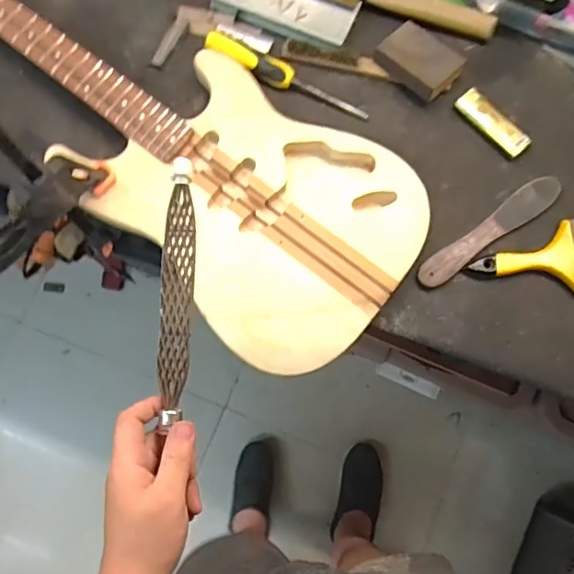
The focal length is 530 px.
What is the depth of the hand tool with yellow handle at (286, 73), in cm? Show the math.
Edges: (205, 40), (368, 116)
Physical span ≈ 24.5 cm
Span in pixels = √((368 − 205)² + (116 − 40)²) = 180 px
Distance from the camera = focal length × physical span / span in pixels = 530 × 24.5 / 180 = 72.1 cm
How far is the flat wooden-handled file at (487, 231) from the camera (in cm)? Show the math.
Edges: (422, 284), (558, 179)
Physical span ≈ 22.4 cm
Span in pixels = √((558 − 422)² + (284 − 179)²) = 172 px
Distance from the camera = focal length × physical span / span in pixels = 530 × 22.4 / 172 = 69.0 cm
